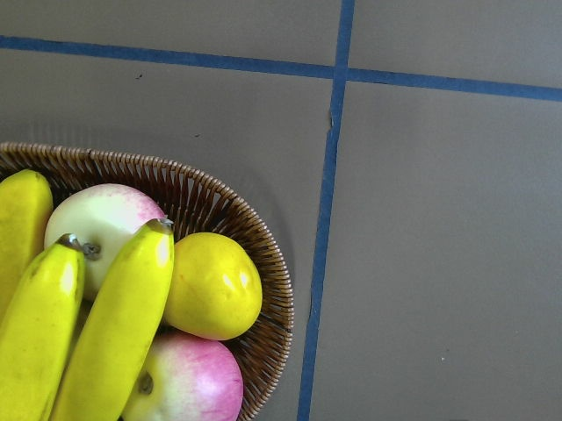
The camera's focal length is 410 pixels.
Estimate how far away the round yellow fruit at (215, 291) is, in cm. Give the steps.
Real size ≈ 6.9 cm
Endpoints: (208, 339), (224, 236)
Size in the image = sqrt((224 - 208)^2 + (339 - 236)^2) = 104 px
Distance = focal length * real size / size in the image = 410 * 6.9 / 104 = 27.2 cm
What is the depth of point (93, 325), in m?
0.228
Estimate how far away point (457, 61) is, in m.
0.323
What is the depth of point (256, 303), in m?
0.281
